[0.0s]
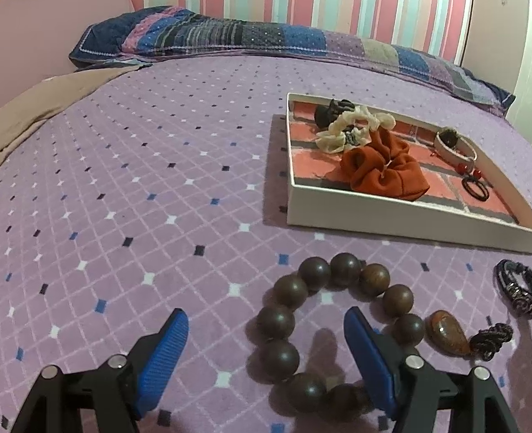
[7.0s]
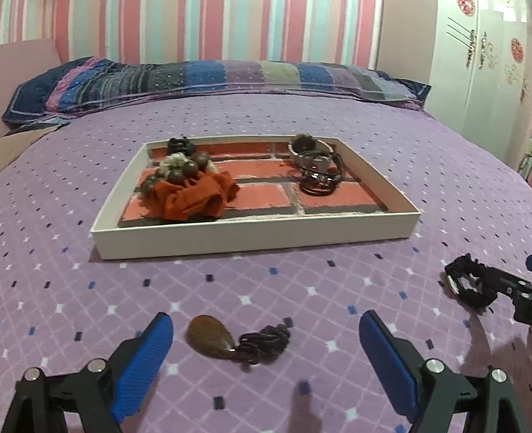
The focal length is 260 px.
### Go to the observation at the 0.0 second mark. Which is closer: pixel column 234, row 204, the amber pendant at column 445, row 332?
amber pendant at column 445, row 332

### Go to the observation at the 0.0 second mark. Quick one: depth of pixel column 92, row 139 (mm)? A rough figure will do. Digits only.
295

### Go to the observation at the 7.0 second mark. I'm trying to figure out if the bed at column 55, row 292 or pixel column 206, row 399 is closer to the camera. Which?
pixel column 206, row 399

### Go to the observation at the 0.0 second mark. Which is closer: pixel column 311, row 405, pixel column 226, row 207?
pixel column 311, row 405

